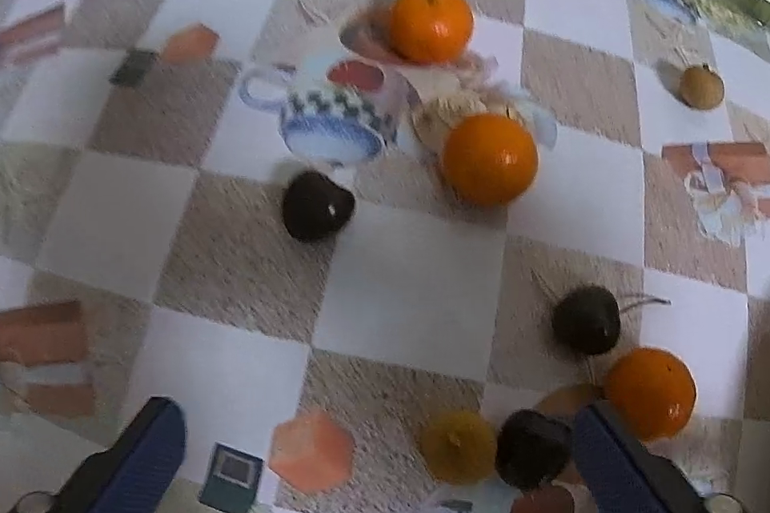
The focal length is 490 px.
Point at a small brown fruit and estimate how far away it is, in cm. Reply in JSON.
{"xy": [702, 85], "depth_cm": 20.9}
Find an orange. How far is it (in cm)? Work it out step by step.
Pixel: (488, 154)
Edge pixels: (441, 159), (537, 159)
Size in the image = 537 − 441 = 96 px
True size ≈ 3.7 cm
Distance = focal length × true size / size in the image = 490 × 3.7 / 96 = 18.9 cm
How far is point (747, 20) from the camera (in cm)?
26.1
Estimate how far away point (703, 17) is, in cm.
25.4
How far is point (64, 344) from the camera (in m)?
0.176
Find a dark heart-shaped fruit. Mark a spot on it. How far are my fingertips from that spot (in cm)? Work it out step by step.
Where the fingertips would meet: at (374, 388), depth ≈ 13.1 cm
Dark heart-shaped fruit: at (315, 204), depth ≈ 17.8 cm
Forward = object depth − fingertip depth = 17.8 − 13.1 = 4.7 cm
Right of the fingertips ≈ -2.2 cm
Down from the fingertips ≈ -5.5 cm
Distance = √(forward² + right² + down²) = √(4.7² + (-2.2)² + (-5.5)²) = 7.6 cm
